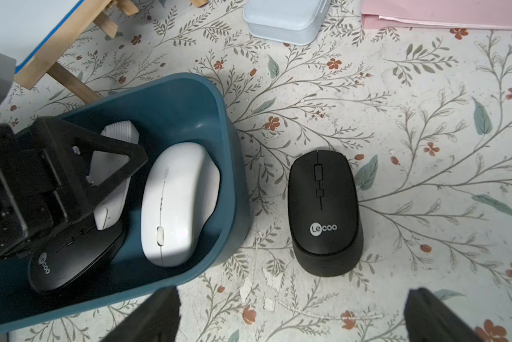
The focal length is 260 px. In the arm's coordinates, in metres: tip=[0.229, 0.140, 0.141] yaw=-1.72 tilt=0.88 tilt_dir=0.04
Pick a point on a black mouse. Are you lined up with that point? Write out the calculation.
Black mouse: at (70, 263)
Where the gripper would land if lowered straight down: (331, 283)
Gap right in the picture ~ -0.229 m
Gap up in the picture ~ 0.012 m
Picture right, in the arm's axes = (cos(yaw), sin(yaw)) = (cos(-1.72), sin(-1.72)) = (-0.149, -0.989)
Picture up, in the arm's axes = (-sin(yaw), cos(yaw)) = (0.989, -0.149)
Move = gap right * picture right + gap up * picture up = -0.229 * (-0.149, -0.989) + 0.012 * (0.989, -0.149) = (0.046, 0.225) m
Target = tip + move = (0.229, 0.140) + (0.046, 0.225) = (0.275, 0.365) m
Distance to move = sqrt(0.046**2 + 0.225**2) = 0.230 m
Lined up (within 0.02 m)? 0.230 >= 0.02, so no
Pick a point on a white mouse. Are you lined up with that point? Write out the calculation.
White mouse: at (175, 206)
Where the gripper would land if lowered straight down: (331, 283)
Gap right in the picture ~ -0.131 m
Gap up in the picture ~ 0.057 m
Picture right, in the arm's axes = (cos(yaw), sin(yaw)) = (cos(-1.72), sin(-1.72)) = (-0.149, -0.989)
Picture up, in the arm's axes = (-sin(yaw), cos(yaw)) = (0.989, -0.149)
Move = gap right * picture right + gap up * picture up = -0.131 * (-0.149, -0.989) + 0.057 * (0.989, -0.149) = (0.076, 0.121) m
Target = tip + move = (0.229, 0.140) + (0.076, 0.121) = (0.305, 0.261) m
Distance to move = sqrt(0.076**2 + 0.121**2) = 0.143 m
Lined up (within 0.02 m)? 0.143 >= 0.02, so no
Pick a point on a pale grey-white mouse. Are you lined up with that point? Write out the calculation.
Pale grey-white mouse: at (113, 207)
Where the gripper would land if lowered straight down: (331, 283)
Gap right in the picture ~ -0.173 m
Gap up in the picture ~ 0.053 m
Picture right, in the arm's axes = (cos(yaw), sin(yaw)) = (cos(-1.72), sin(-1.72)) = (-0.149, -0.989)
Picture up, in the arm's axes = (-sin(yaw), cos(yaw)) = (0.989, -0.149)
Move = gap right * picture right + gap up * picture up = -0.173 * (-0.149, -0.989) + 0.053 * (0.989, -0.149) = (0.078, 0.163) m
Target = tip + move = (0.229, 0.140) + (0.078, 0.163) = (0.307, 0.303) m
Distance to move = sqrt(0.078**2 + 0.163**2) = 0.181 m
Lined up (within 0.02 m)? 0.181 >= 0.02, so no
